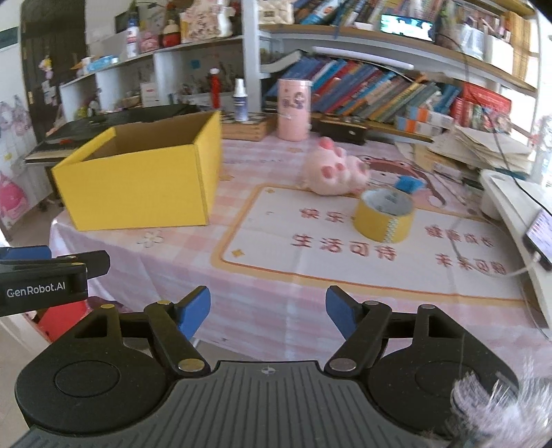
(1) How far apart are the open-topped yellow cardboard box located at (138,182) and the yellow tape roll located at (384,215) in real space, point to point?
Solution: Around 12.3 inches.
(2) How much distance lies between the spot at pixel (197,434) and the spot at pixel (217,316), point to point?
Solution: Around 11.6 inches.
(3) What is the distance between the bookshelf located at (379,93) and the pink plush toy located at (334,174), measured point to point?
Solution: Around 20.0 inches.
